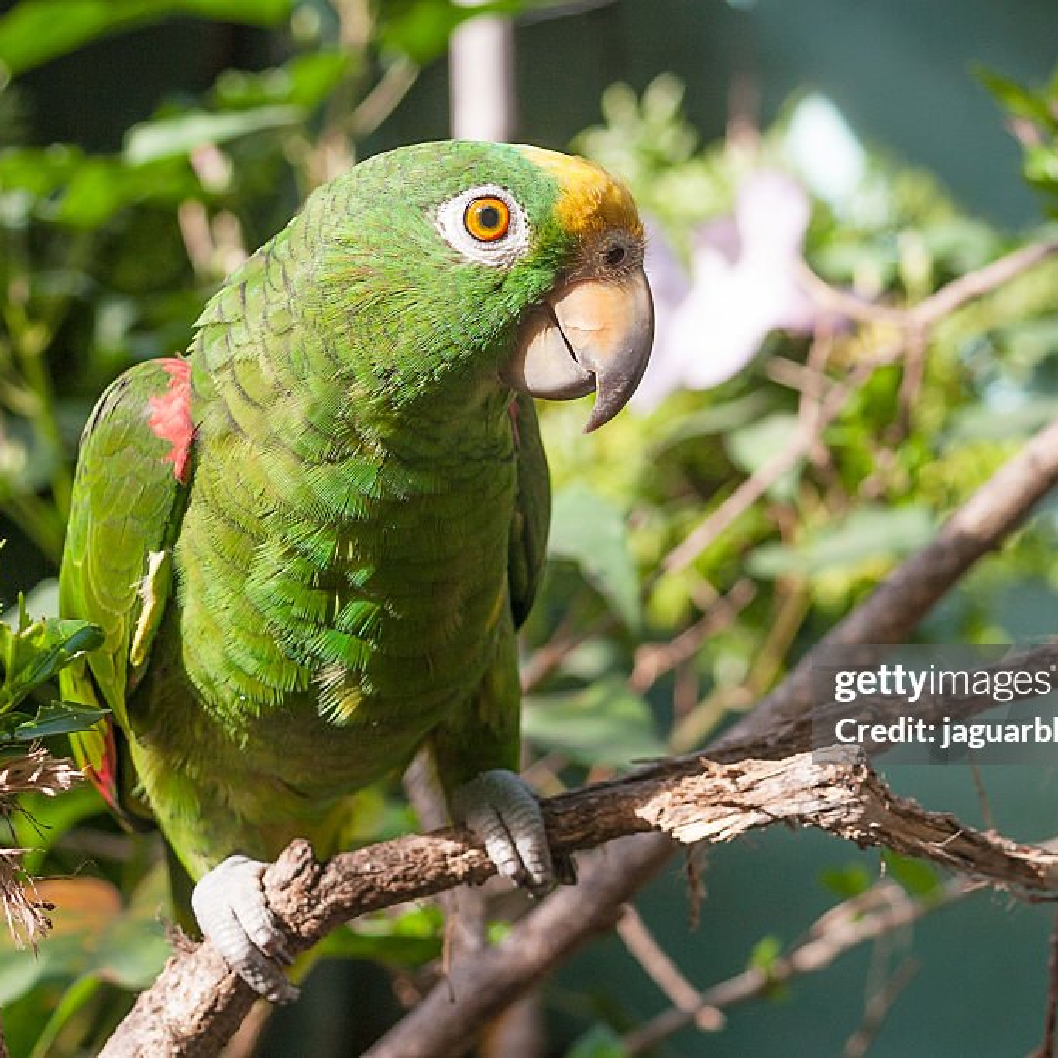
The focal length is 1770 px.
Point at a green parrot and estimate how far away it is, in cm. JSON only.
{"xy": [346, 518], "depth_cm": 52.0}
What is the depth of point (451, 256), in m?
0.493
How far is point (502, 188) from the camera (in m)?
0.491
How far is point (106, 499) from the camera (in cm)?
54.9
